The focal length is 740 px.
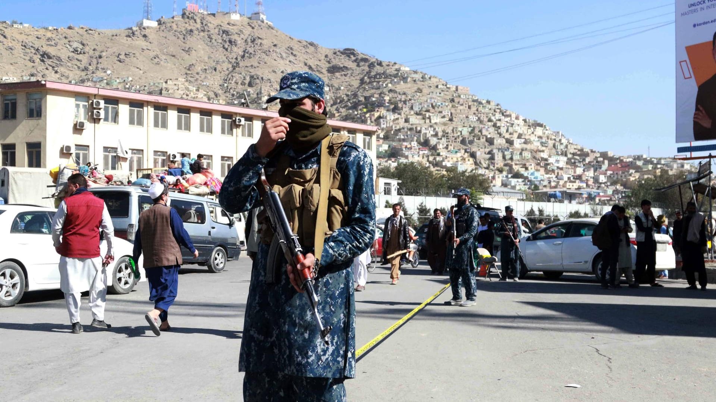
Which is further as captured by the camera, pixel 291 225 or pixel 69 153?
pixel 69 153

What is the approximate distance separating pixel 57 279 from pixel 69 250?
11.7 feet

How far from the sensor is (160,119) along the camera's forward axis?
2103 inches

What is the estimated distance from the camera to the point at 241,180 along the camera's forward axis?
11.0 feet

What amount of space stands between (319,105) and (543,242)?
668 inches

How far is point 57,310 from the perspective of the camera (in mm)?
11273

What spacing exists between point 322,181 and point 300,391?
93 centimetres

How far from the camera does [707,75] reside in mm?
19906

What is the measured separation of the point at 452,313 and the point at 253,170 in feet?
27.1

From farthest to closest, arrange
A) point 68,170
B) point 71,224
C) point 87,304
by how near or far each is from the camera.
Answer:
point 68,170, point 87,304, point 71,224

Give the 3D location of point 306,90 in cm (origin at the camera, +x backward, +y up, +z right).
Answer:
(-341, 51, -24)

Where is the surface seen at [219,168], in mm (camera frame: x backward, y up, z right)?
(-56906, 2485, -10583)

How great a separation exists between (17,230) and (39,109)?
1573 inches

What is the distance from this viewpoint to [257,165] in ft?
11.0

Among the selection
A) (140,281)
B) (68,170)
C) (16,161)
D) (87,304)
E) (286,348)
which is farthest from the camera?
(16,161)

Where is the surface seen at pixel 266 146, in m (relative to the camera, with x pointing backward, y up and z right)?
(-3.25, 0.24, -0.40)

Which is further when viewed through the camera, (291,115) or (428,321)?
(428,321)

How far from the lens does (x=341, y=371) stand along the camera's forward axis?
3291mm

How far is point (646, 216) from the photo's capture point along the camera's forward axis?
16797 millimetres

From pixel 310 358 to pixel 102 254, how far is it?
10193 millimetres

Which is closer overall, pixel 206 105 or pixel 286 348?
pixel 286 348

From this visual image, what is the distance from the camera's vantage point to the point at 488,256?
1775 centimetres

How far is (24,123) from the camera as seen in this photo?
48.2m
